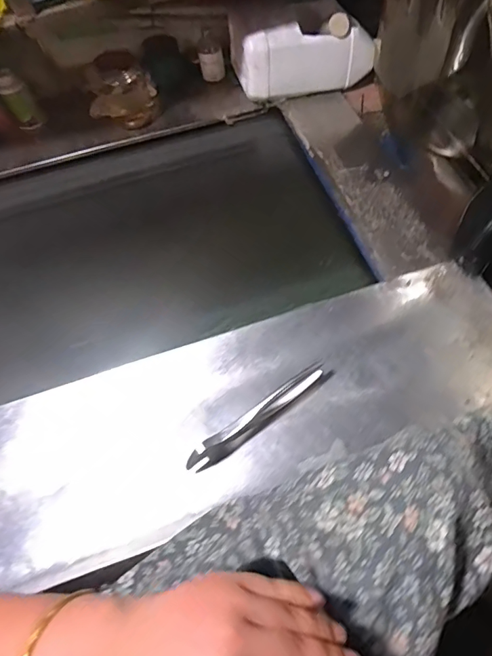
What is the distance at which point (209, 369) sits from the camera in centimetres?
59.1

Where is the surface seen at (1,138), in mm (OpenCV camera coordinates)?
(-465, -368, 883)

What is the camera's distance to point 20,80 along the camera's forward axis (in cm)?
84.7

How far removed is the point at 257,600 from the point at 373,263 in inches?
18.77

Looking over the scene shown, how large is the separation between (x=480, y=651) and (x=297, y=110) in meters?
1.217

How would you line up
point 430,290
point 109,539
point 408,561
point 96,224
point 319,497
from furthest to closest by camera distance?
1. point 96,224
2. point 430,290
3. point 109,539
4. point 319,497
5. point 408,561

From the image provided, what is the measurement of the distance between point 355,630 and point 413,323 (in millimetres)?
364

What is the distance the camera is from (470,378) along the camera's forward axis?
53.9 cm

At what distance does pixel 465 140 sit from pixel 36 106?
0.837m

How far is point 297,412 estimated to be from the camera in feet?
1.829

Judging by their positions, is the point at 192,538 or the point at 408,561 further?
the point at 192,538

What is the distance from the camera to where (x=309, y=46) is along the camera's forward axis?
79.5cm

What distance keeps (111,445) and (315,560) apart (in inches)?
11.59

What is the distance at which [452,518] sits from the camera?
359 mm

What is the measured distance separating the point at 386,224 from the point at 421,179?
0.181 meters

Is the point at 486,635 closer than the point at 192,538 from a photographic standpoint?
No

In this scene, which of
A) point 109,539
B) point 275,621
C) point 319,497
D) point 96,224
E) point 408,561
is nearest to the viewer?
point 275,621

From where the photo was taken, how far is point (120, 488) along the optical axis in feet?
1.799

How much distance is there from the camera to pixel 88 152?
2.828 feet

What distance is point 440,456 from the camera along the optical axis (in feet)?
1.259

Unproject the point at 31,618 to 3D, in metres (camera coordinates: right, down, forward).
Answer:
(-0.139, 0.190, 0.323)

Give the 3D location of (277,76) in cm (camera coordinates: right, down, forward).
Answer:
(6.3, -48.8, 82.7)
